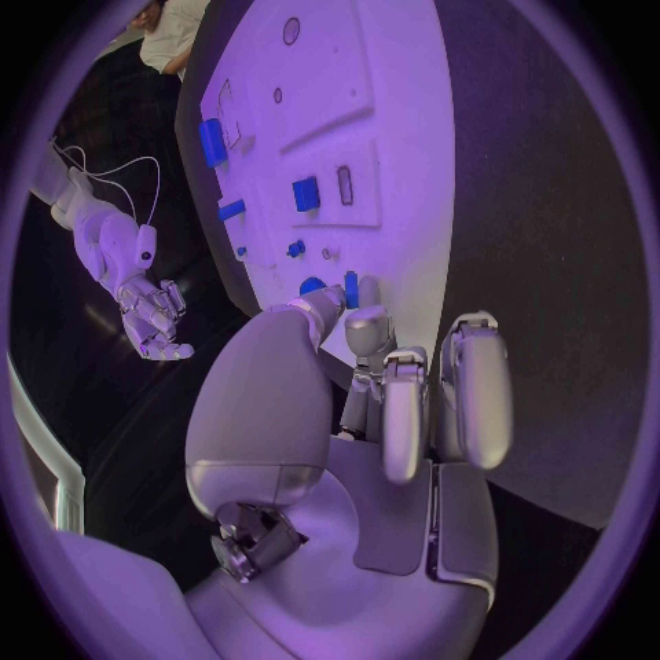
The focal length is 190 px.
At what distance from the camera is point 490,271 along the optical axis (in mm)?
98

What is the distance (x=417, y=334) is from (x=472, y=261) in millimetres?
75

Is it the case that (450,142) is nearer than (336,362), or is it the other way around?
(450,142)

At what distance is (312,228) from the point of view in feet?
0.629

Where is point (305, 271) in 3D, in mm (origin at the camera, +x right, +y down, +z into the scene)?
(-36, -60, 238)

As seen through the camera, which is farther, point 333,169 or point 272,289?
point 272,289

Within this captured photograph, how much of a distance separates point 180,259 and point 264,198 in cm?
92.6

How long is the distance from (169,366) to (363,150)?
1.243m

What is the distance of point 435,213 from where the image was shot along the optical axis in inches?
4.20

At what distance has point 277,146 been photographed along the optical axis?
152 mm

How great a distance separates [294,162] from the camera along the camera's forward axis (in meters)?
0.152

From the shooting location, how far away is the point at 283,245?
243mm

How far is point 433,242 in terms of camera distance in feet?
0.385

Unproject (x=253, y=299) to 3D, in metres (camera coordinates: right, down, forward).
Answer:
(-0.201, -0.061, 0.442)

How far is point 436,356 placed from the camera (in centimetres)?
15.8

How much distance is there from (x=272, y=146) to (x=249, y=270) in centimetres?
24.7

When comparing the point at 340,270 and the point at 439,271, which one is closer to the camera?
the point at 439,271

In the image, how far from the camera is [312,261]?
0.220 m

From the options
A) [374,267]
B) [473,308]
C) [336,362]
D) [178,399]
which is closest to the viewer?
[473,308]

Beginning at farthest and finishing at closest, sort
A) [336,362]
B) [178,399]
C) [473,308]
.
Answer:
[178,399] > [336,362] > [473,308]

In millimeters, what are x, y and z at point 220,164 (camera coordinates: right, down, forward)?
(-204, -238, 249)

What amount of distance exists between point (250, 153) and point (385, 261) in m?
0.212

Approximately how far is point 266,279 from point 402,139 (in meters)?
0.299
